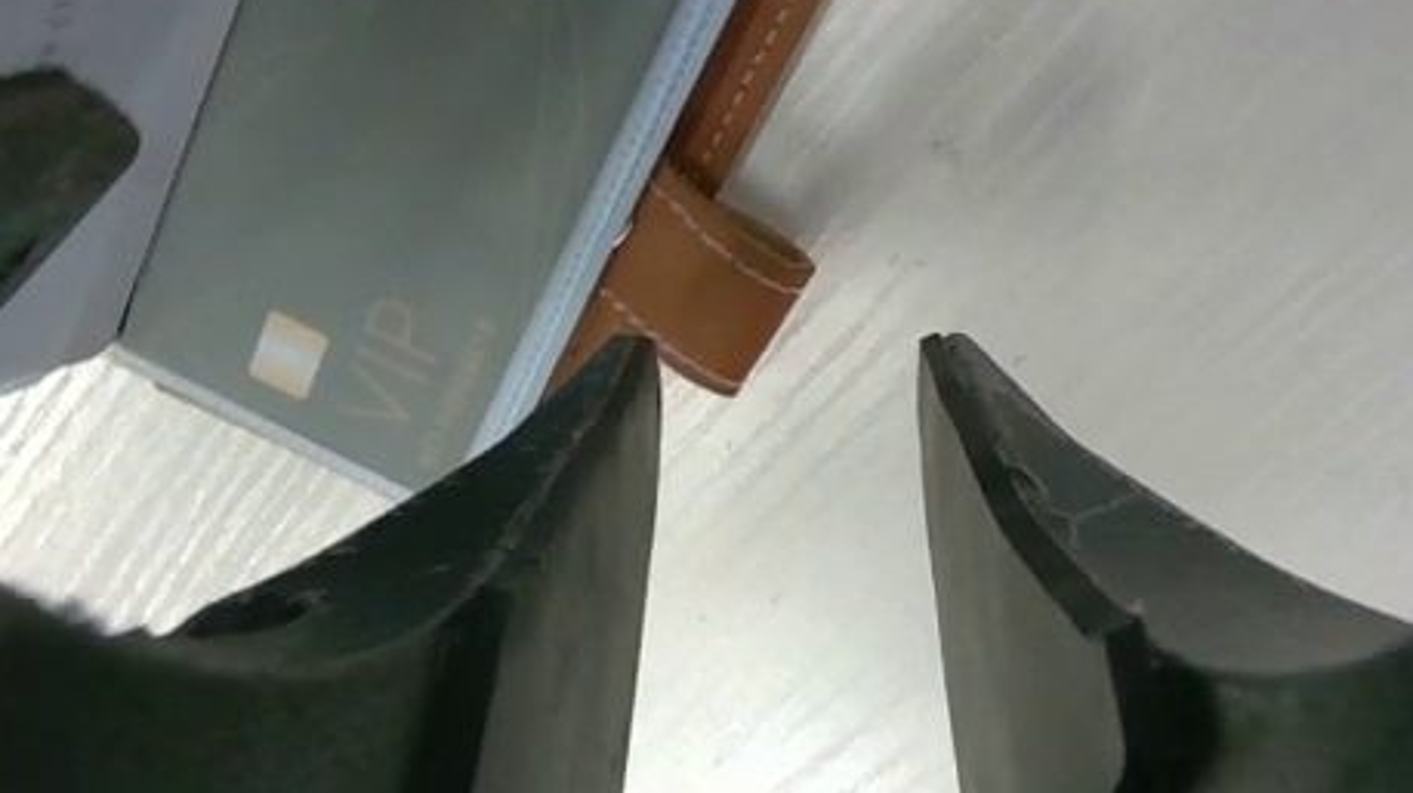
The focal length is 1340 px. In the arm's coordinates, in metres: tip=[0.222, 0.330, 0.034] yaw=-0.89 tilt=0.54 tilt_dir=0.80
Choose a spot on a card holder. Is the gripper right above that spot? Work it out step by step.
Card holder: pixel (701, 279)
Spot straight below the gripper: (797, 288)
Gap right in the image: about -0.012 m
Gap up in the image: about 0.002 m
Image right, in the arm's axes = (cos(yaw), sin(yaw)) = (cos(-0.89), sin(-0.89)) = (0.629, -0.777)
Image up, in the arm's axes = (-sin(yaw), cos(yaw)) = (0.777, 0.629)
Move = gap right * image right + gap up * image up = -0.012 * (0.629, -0.777) + 0.002 * (0.777, 0.629) = (-0.006, 0.011) m
New position = tip + move = (0.222, 0.330) + (-0.006, 0.011) = (0.216, 0.341) m
Distance to move = sqrt((-0.006)^2 + 0.011^2) = 0.013 m
Lined up (within 0.02 m)? 0.013 < 0.02, so yes
